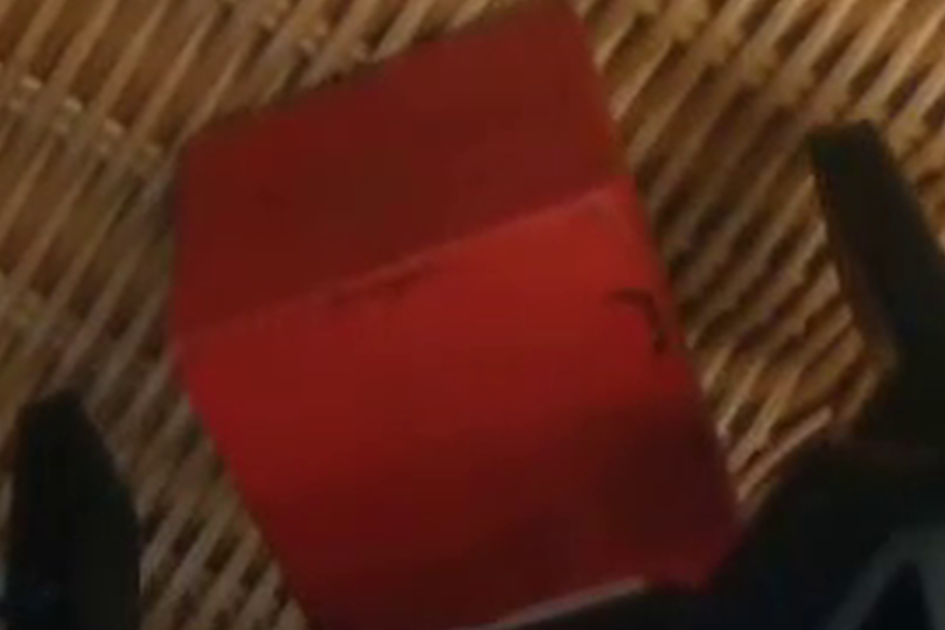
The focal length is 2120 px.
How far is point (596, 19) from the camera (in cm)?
25.0
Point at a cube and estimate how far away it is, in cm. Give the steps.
Pixel: (442, 323)
Endpoints: (204, 424), (663, 271)
Size in pixels = √((663 - 204)² + (424 - 271)²) = 484 px
Real size ≈ 4.8 cm
Distance from the camera = focal length × real size / size in pixels = 2120 × 4.8 / 484 = 21.0 cm
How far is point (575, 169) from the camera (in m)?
0.208
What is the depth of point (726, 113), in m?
0.257
